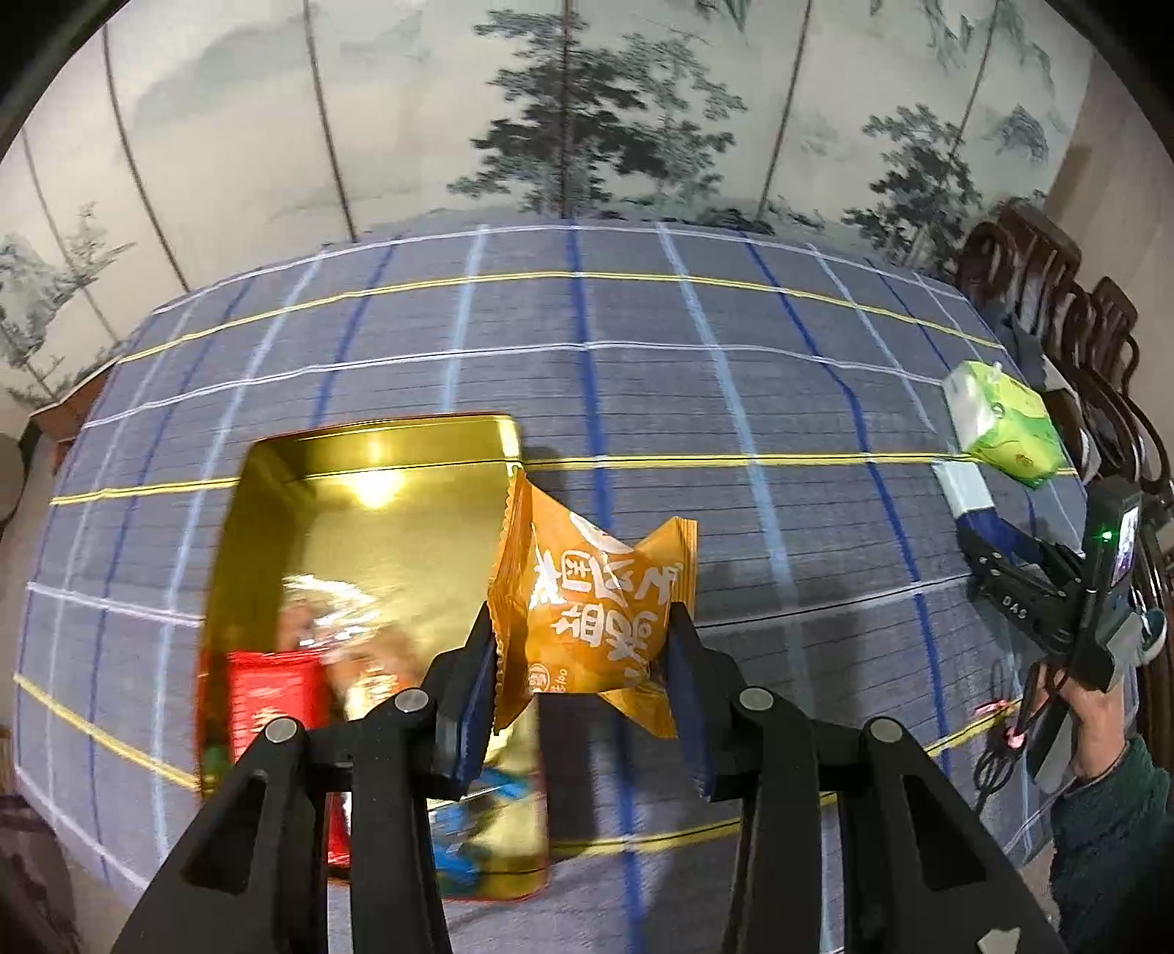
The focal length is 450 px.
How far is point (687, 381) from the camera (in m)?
0.32
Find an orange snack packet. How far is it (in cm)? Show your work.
Position in the image: (577, 601)
Edge pixels: (487, 596), (667, 622)
Size in pixels = √((667 − 487)² + (622 − 596)²) = 182 px
Physical size ≈ 4.4 cm
Distance from the camera = focal length × physical size ÷ size in pixels = 450 × 4.4 ÷ 182 = 10.9 cm
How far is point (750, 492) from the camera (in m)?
0.28
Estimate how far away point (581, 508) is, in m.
0.26
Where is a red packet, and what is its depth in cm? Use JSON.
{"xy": [266, 684], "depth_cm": 16.3}
